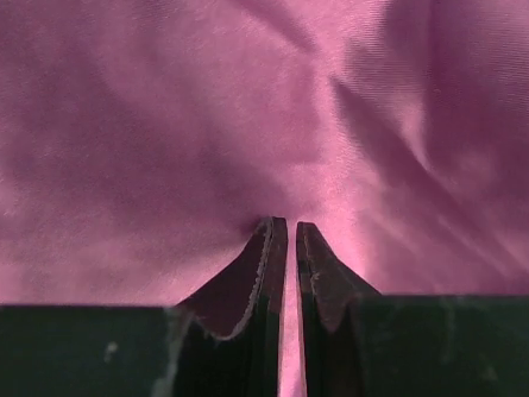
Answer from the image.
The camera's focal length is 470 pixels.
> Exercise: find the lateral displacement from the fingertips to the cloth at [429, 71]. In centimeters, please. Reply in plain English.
Taken left-right from the claw, the cloth at [429, 71] is located 4.3 centimeters right.
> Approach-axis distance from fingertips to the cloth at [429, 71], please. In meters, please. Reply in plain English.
The forward offset of the cloth at [429, 71] from the gripper's fingertips along the approach axis is 0.033 meters.
